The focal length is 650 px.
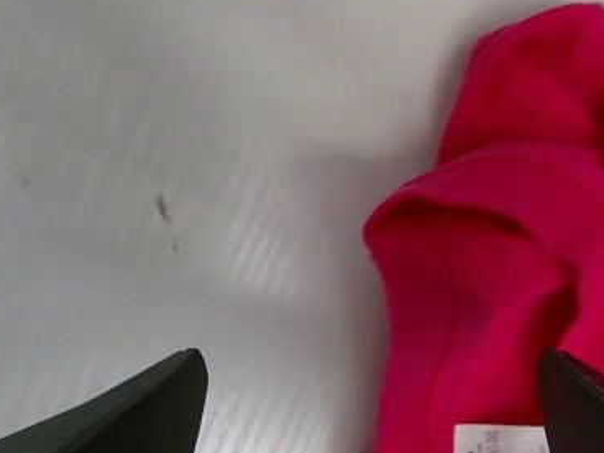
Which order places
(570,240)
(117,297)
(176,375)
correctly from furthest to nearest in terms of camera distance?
(117,297) → (570,240) → (176,375)

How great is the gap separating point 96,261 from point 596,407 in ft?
0.43

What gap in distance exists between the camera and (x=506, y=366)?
194 millimetres

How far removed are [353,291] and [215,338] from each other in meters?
0.04

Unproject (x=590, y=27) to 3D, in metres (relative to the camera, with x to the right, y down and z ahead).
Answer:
(0.086, -0.060, 0.194)

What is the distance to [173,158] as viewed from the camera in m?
0.18

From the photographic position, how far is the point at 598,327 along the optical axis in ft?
0.61

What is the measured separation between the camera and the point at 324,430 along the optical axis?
0.20 m

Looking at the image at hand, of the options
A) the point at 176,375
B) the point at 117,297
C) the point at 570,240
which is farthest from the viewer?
the point at 117,297

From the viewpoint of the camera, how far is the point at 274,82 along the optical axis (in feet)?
0.61

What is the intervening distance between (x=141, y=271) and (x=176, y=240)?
12 millimetres

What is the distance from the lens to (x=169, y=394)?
12.9cm

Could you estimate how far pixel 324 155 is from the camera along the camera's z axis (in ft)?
0.62

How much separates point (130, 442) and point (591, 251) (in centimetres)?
11.9

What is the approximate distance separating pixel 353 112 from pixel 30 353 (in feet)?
0.36

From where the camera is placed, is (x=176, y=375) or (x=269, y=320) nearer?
(x=176, y=375)

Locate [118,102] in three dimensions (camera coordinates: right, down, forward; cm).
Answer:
(-4.7, -3.2, 17.8)

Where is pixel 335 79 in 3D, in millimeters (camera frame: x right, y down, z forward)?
(9, -41, 189)

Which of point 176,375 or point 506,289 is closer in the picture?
point 176,375

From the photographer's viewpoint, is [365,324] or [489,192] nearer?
[489,192]

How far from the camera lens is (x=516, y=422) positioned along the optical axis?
19.4 centimetres

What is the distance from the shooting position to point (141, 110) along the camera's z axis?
7.07 inches

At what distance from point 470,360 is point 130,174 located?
10.7 cm
